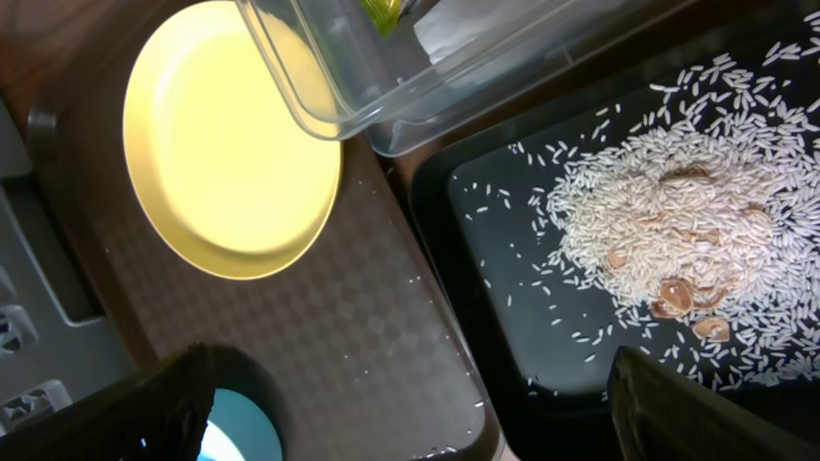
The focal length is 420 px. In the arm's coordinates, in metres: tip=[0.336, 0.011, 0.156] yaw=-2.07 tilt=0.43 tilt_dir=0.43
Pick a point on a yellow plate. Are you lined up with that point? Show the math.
Yellow plate: at (235, 174)
Going straight down, the gripper lands at: (502, 241)
Offset right in the picture ~ -0.194 m
Offset up in the picture ~ 0.036 m
Picture right, in the arm's axes = (cos(yaw), sin(yaw)) = (cos(-2.07), sin(-2.07)) = (-0.479, -0.878)
Picture up, in the arm's axes = (-sin(yaw), cos(yaw)) = (0.878, -0.479)
Move = offset right * picture right + offset up * picture up = -0.194 * (-0.479, -0.878) + 0.036 * (0.878, -0.479) = (0.125, 0.153) m
Target = tip + move = (0.336, 0.011) + (0.125, 0.153) = (0.461, 0.164) m
Length of the move = sqrt(0.125**2 + 0.153**2) = 0.198 m
Lined up (within 0.02 m)? 0.198 >= 0.02, so no
